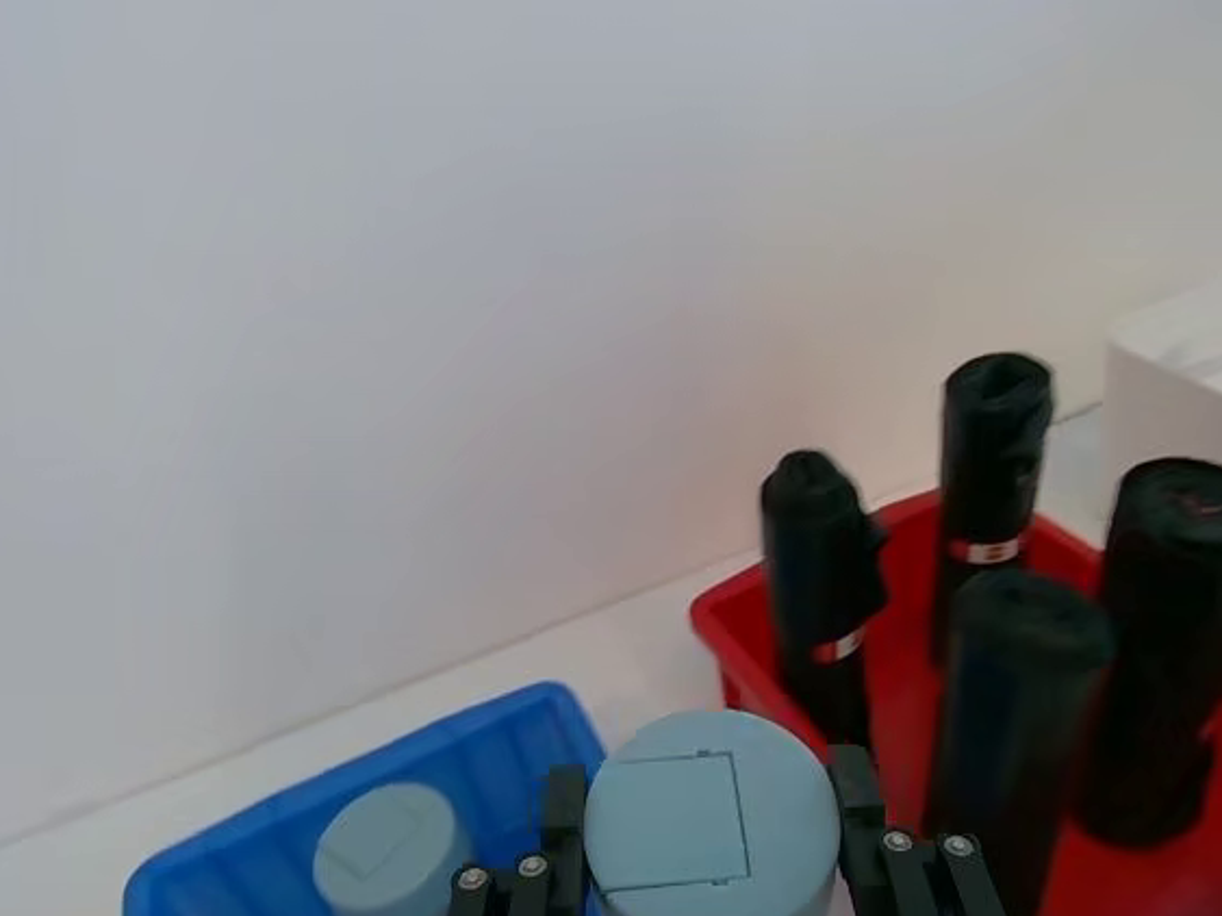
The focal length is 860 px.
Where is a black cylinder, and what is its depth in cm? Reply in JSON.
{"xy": [997, 413], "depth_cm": 32.6}
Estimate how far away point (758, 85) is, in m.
0.40
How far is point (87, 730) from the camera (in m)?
0.40
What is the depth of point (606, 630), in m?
0.49
